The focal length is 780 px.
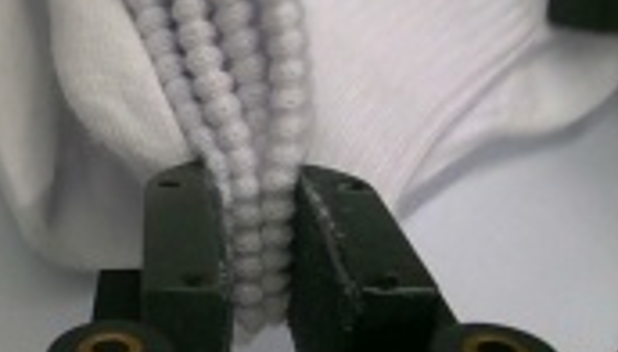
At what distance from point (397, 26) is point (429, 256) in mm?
45

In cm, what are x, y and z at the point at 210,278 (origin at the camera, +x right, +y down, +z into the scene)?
(-1.0, 1.0, 7.5)

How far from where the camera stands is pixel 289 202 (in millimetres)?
101

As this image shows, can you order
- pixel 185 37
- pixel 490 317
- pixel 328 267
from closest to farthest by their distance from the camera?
pixel 328 267 < pixel 185 37 < pixel 490 317

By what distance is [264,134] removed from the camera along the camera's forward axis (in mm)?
103

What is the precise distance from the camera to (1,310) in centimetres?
11.5

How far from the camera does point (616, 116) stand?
208mm

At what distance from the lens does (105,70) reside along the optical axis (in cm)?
10.0

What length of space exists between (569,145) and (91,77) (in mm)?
129

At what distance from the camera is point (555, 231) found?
0.179 meters

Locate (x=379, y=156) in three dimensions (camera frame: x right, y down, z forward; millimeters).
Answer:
(11, -3, 136)

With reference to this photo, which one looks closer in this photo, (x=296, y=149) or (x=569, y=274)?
(x=296, y=149)

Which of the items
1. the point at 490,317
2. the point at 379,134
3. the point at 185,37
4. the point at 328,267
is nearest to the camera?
the point at 328,267

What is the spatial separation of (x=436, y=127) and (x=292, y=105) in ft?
0.174

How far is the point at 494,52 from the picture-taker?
0.549ft

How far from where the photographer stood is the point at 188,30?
0.103 meters

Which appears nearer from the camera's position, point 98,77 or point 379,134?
point 98,77

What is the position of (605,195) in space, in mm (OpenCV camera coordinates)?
(66, 5, 192)

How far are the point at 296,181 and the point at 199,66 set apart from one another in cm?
2.0

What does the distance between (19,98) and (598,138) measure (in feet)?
0.465

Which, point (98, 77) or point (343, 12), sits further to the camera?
point (343, 12)

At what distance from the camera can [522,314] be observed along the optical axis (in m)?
0.163
